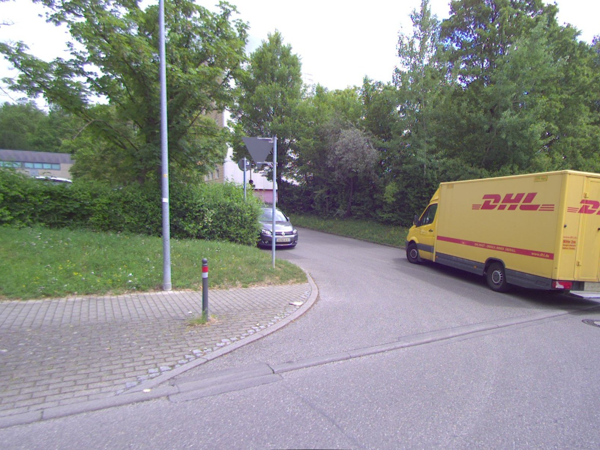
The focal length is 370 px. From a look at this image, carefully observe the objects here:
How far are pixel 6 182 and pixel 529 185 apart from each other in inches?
471

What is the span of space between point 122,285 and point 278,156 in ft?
70.1

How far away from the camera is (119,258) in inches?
301

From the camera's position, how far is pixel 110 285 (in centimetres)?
672

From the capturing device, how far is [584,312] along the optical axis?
6.80 metres

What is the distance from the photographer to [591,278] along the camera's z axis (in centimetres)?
705

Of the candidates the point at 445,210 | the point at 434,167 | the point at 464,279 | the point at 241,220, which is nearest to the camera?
the point at 464,279

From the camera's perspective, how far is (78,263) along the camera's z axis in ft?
23.9

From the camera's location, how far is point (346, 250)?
14.3m

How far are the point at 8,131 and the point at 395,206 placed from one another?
305ft

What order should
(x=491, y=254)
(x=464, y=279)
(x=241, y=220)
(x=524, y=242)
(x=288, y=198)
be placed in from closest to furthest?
(x=524, y=242) → (x=491, y=254) → (x=464, y=279) → (x=241, y=220) → (x=288, y=198)

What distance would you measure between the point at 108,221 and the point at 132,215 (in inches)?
23.5

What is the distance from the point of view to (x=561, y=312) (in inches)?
268

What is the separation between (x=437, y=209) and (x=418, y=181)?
6.81m

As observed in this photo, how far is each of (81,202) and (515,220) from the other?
10684mm

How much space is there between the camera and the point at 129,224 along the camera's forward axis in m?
10.4

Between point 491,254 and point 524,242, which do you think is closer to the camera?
point 524,242

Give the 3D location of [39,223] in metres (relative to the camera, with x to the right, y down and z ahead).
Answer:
(-6.40, -0.04, 9.34)

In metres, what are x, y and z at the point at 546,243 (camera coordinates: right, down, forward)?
(4.96, 0.35, 7.24)

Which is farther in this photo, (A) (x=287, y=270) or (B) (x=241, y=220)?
(B) (x=241, y=220)

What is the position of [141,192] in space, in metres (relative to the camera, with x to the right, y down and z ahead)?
(-4.44, -0.88, 10.54)

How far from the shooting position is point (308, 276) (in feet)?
29.0

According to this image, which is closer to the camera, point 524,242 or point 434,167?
point 524,242
